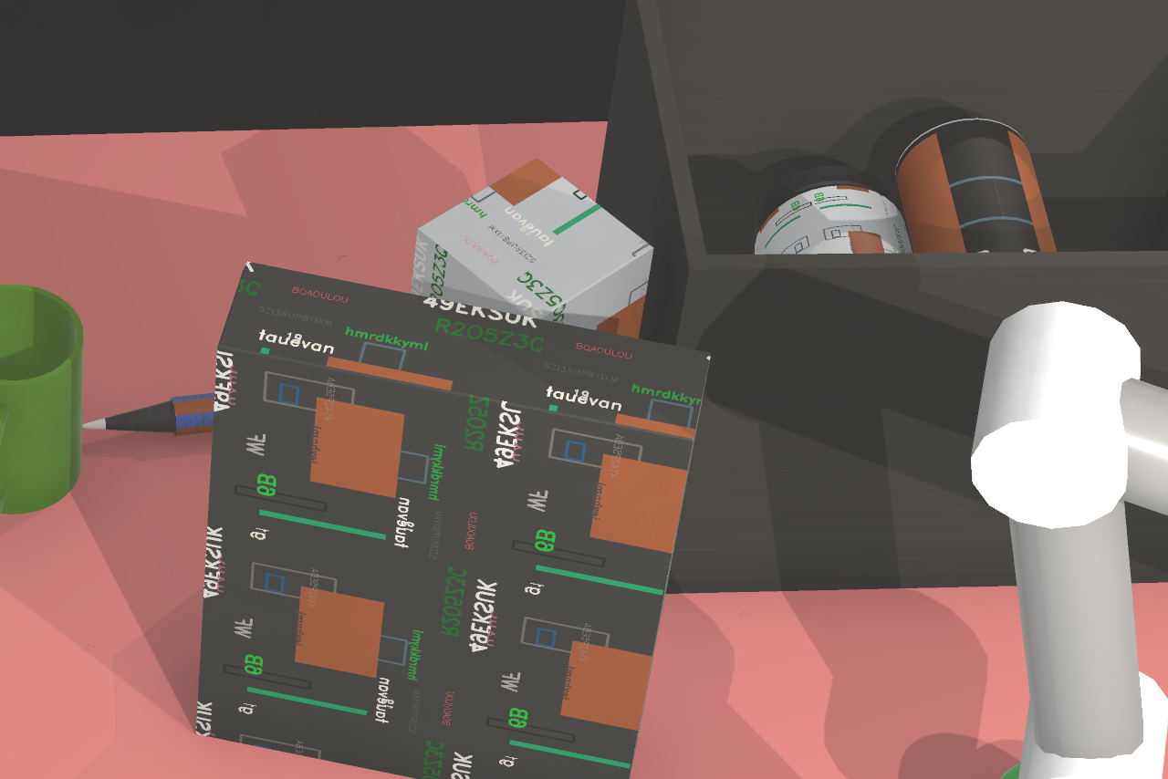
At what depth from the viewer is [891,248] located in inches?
71.65

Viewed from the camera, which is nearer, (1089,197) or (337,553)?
(337,553)

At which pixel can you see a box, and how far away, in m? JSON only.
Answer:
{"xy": [437, 531], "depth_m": 1.619}

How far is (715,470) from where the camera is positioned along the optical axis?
1773 mm

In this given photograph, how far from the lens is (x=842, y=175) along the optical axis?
72.91 inches

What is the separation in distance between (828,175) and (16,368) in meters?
0.401

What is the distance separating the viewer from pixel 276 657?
5.566 feet

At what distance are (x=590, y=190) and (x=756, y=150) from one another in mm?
153

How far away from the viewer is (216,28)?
9.908 feet

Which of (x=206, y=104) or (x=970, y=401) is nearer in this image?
(x=970, y=401)

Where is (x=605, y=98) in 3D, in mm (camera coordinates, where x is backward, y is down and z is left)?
(-3012, -228, -17)

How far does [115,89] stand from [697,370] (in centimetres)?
145.5

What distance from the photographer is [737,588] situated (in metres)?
1.838

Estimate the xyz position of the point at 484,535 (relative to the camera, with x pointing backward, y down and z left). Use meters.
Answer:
(-1.616, 0.062, 0.042)

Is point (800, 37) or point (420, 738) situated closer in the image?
point (420, 738)

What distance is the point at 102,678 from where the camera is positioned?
1.763 m

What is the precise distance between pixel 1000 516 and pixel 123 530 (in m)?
0.417

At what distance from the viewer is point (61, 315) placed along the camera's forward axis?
180.3cm
